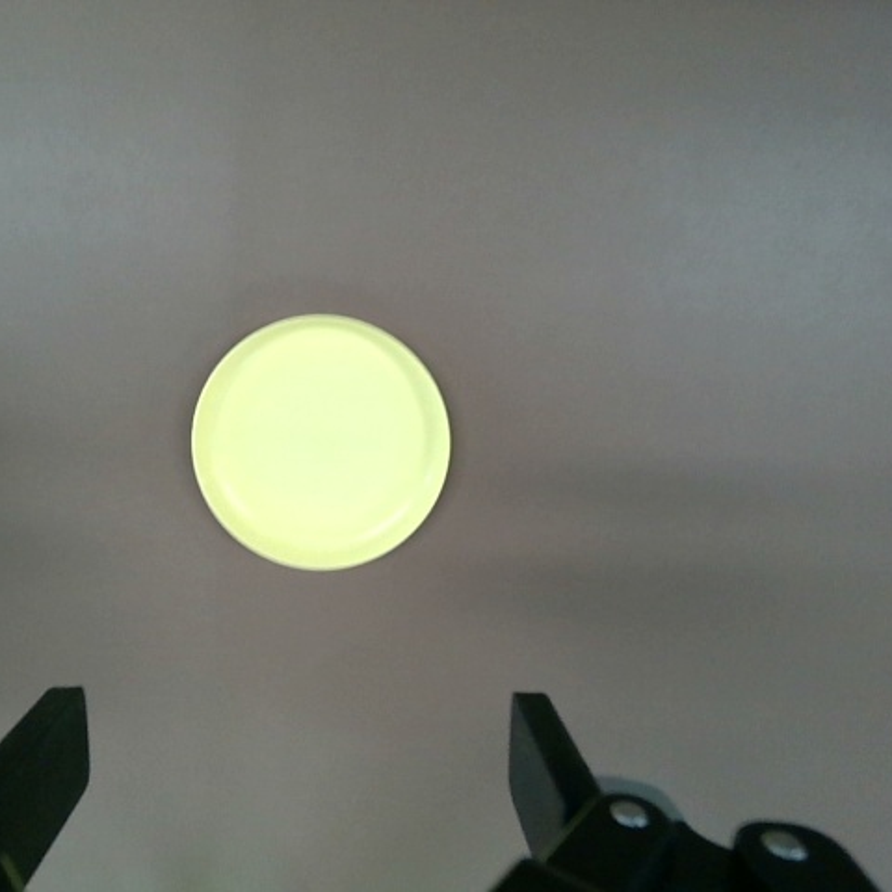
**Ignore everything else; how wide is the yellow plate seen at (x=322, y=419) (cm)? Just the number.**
18.3

